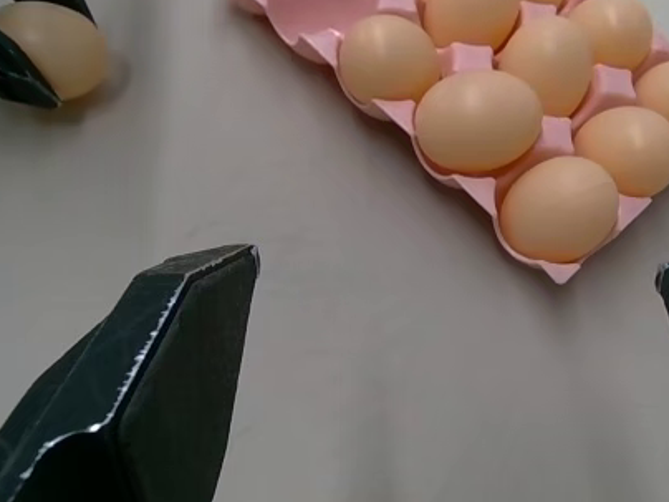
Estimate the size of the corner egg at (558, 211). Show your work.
Actual size ≈ 4.4 cm
Edges: (519, 251), (602, 168)
Size in pixels = sqrt((602 - 519)^2 + (251 - 168)^2) = 117 px
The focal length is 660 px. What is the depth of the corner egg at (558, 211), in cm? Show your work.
Depth = focal length * actual size / size in pixels = 660 * 4.4 / 117 = 24.8 cm
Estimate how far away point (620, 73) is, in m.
0.29
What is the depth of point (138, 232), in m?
0.25
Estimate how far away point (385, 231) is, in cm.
27.0
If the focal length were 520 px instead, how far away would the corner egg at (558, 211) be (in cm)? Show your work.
Depth = focal length * actual size / size in pixels = 520 * 4.4 / 117 = 19.6 cm
